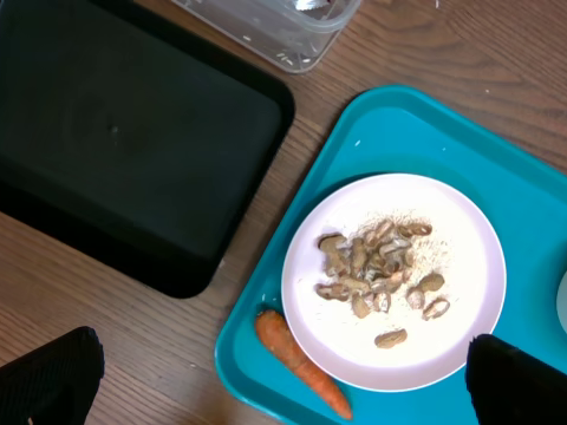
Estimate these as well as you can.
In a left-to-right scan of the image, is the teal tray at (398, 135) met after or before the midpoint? after
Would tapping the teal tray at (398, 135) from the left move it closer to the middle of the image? no
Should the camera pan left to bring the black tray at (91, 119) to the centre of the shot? yes
